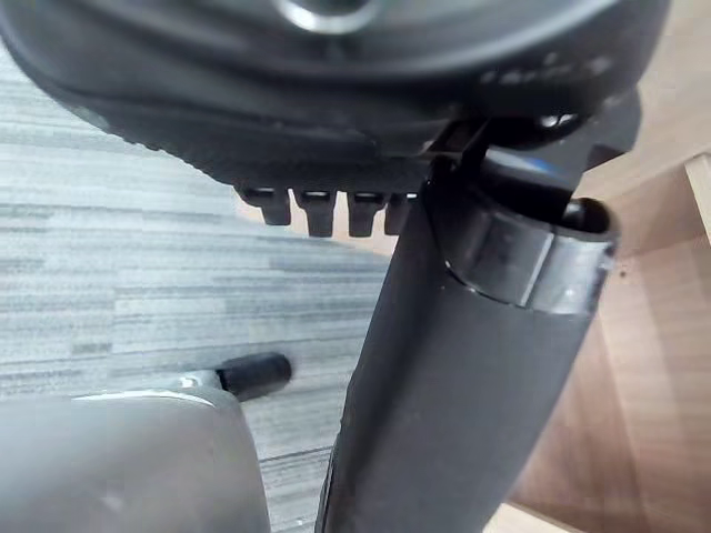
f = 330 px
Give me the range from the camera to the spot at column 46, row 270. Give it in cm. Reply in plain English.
It's roughly 50.4 cm from the lens.
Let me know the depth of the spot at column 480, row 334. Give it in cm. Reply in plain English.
Roughly 4.3 cm.
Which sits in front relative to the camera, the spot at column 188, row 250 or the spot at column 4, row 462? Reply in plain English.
Should be the spot at column 4, row 462.
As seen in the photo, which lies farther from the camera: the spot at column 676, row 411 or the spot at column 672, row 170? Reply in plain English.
I think the spot at column 676, row 411.
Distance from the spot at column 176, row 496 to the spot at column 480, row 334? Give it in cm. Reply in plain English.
I get 14.3 cm.
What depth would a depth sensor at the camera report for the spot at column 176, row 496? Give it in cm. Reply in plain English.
About 12.7 cm.
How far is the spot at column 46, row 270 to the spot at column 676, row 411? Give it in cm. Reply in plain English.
Around 111.0 cm.
